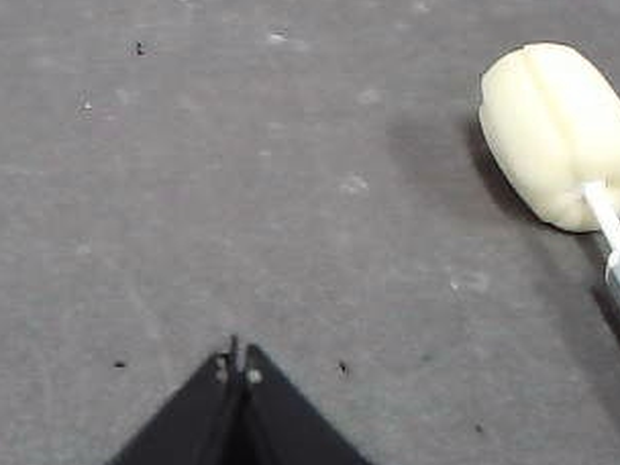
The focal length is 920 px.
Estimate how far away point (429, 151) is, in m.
0.41
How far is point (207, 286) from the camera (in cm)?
33.3
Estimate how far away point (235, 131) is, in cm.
42.9
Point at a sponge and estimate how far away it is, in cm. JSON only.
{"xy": [559, 131], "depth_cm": 35.0}
